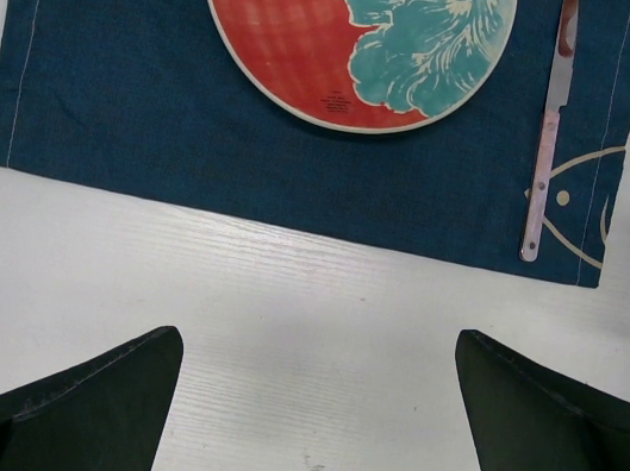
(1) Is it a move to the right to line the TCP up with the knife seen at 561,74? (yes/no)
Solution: Yes.
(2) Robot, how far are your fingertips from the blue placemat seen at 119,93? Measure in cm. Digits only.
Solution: 26.3
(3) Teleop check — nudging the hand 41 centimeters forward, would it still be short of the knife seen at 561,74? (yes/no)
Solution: No.
